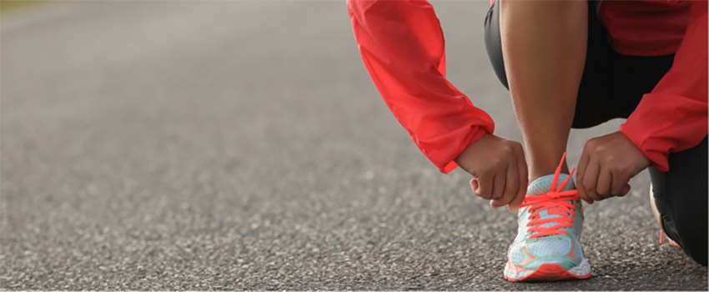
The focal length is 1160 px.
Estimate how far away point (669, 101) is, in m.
1.040
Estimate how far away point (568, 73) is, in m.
1.094
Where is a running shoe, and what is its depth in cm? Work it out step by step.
Location: (548, 234)
Edge pixels: (540, 280), (565, 153)
Size in the image = sqrt((565 - 540)^2 + (280 - 153)^2) = 129 px
Real size ≈ 12.3 cm
Distance = focal length * real size / size in the image = 1160 * 12.3 / 129 = 110.6 cm
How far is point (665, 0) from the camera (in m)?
1.110
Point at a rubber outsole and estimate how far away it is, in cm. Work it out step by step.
Location: (549, 274)
Edge pixels: (505, 277), (590, 273)
Size in the image = sqrt((590 - 505)^2 + (277 - 273)^2) = 85 px
Real size ≈ 8.0 cm
Distance = focal length * real size / size in the image = 1160 * 8.0 / 85 = 109.2 cm
